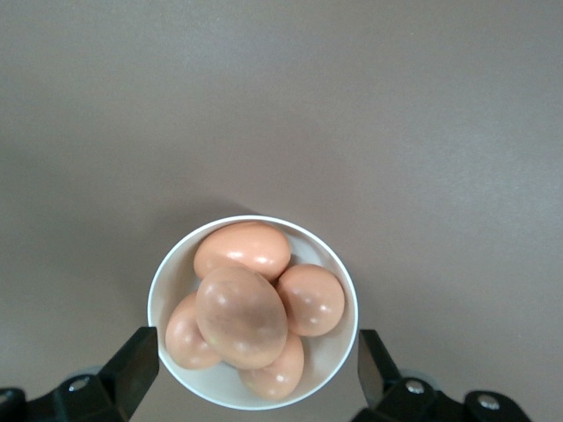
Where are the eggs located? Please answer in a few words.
In the bowl

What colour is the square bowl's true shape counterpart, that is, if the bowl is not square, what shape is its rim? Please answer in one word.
Round

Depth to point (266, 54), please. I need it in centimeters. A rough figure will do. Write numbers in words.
Twenty-one centimetres

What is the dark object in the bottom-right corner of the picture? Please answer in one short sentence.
It is a black gripper finger with metal screws.

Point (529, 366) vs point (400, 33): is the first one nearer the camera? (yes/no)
No

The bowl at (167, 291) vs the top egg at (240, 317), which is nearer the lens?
The top egg

